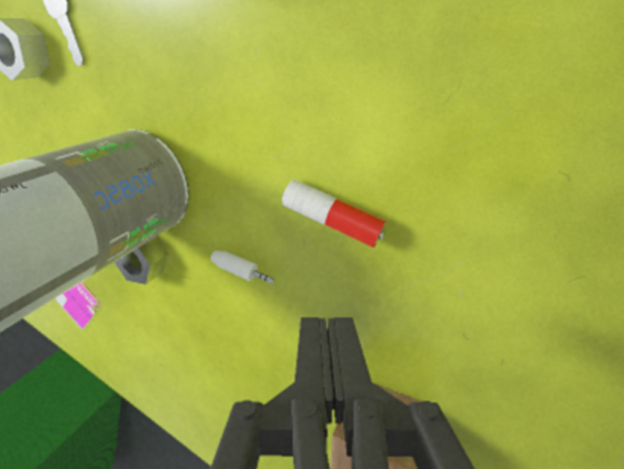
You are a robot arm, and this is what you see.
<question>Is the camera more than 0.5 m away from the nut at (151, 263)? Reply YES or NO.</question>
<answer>NO</answer>
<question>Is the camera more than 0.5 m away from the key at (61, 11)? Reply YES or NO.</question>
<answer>NO</answer>
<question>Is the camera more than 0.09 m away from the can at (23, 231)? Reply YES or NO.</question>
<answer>YES</answer>
